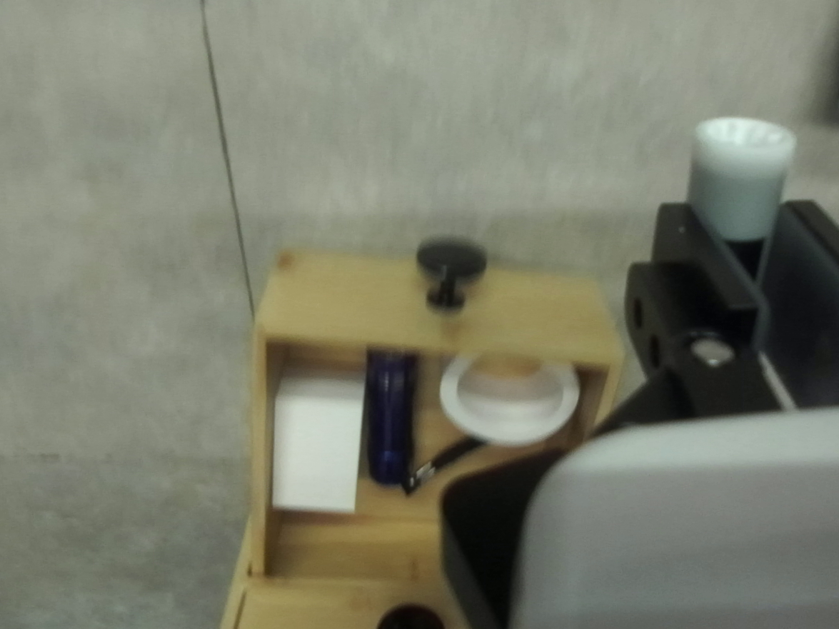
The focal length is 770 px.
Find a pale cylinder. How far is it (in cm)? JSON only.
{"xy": [742, 175], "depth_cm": 14.6}
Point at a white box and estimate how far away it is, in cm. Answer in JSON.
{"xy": [318, 441], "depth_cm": 38.2}
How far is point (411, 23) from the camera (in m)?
0.311
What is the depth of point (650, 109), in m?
0.334
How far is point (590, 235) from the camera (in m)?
0.371
